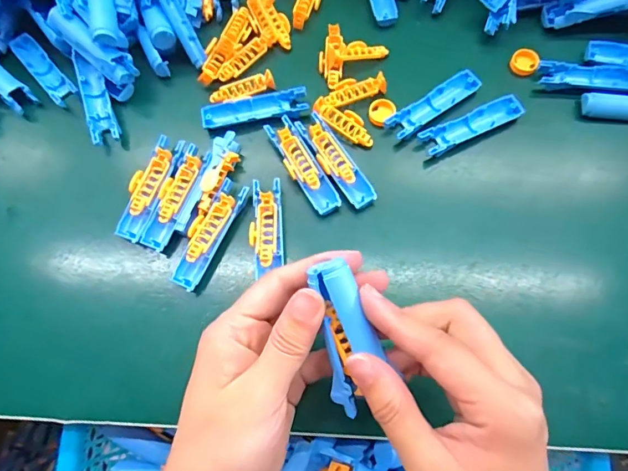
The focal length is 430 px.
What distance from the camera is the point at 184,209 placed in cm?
28.6

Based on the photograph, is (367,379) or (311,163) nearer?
(367,379)

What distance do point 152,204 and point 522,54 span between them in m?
0.291

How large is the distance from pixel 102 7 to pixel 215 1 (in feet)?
0.274

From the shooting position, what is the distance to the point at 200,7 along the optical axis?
34.4 centimetres

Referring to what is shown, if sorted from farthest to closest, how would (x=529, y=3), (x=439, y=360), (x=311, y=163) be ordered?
(x=529, y=3) > (x=311, y=163) > (x=439, y=360)

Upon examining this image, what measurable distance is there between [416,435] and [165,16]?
0.323 m

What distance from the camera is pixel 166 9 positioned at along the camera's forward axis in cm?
32.2

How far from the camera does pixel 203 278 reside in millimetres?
283

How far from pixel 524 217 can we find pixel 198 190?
0.239 metres

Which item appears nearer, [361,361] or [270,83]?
[361,361]

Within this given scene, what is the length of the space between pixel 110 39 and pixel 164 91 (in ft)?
0.163

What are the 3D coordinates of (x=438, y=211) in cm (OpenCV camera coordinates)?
(9.4, -1.8, 32.3)

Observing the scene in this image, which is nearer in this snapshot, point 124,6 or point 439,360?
point 439,360

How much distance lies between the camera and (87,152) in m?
0.347

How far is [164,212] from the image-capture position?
28.9 centimetres

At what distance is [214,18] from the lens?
34.9cm

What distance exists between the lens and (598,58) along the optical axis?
0.316 m

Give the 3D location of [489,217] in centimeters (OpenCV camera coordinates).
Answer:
(13.3, -1.4, 32.2)

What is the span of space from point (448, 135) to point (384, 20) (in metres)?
0.109

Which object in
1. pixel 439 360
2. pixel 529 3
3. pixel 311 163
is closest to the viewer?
pixel 439 360

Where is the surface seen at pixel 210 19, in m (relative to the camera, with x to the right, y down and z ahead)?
(-0.083, -0.174, 0.349)

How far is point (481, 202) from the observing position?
1.052ft
